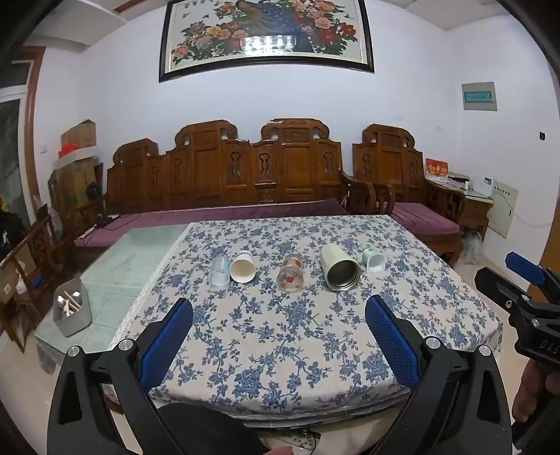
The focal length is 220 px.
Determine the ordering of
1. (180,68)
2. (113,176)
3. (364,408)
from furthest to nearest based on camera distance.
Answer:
(113,176)
(180,68)
(364,408)

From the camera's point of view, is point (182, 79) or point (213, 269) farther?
point (182, 79)

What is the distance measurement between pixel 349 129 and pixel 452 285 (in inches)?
57.05

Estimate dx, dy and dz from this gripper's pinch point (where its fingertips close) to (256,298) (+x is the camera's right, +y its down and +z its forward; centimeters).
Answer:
(-5.8, 11.3, 38.2)

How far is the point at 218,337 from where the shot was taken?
0.40 metres

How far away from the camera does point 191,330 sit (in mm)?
408

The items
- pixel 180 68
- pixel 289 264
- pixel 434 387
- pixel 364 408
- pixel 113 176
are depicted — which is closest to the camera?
pixel 434 387

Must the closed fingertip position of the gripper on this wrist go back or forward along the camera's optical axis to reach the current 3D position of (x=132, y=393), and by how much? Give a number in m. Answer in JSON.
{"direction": "back", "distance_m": 0.088}

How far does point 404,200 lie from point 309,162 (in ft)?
2.87

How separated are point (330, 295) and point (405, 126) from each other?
69.92 inches

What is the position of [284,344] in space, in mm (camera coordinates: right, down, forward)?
(9, 207, 384)

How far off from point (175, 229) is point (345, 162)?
4.489 ft

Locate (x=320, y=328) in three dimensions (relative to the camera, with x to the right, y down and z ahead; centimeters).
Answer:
(8.6, 19.0, 41.8)

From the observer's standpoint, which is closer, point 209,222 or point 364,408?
point 364,408

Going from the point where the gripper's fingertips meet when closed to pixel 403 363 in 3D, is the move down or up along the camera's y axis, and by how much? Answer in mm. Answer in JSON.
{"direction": "down", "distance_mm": 17}

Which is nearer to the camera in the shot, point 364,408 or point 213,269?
point 364,408

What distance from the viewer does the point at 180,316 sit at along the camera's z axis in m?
0.10

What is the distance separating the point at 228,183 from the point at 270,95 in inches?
30.64

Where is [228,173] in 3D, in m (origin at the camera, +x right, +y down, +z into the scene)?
(-0.395, -0.497, 1.564)

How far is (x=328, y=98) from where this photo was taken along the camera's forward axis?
1.41 meters

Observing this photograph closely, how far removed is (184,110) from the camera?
55.34 inches

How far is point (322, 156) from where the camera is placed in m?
1.55

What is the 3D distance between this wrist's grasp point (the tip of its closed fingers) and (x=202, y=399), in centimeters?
30.4

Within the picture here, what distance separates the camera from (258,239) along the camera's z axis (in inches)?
31.37

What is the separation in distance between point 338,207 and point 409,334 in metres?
1.44

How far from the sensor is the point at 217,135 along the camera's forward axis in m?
1.49

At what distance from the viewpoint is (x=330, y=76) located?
1331mm
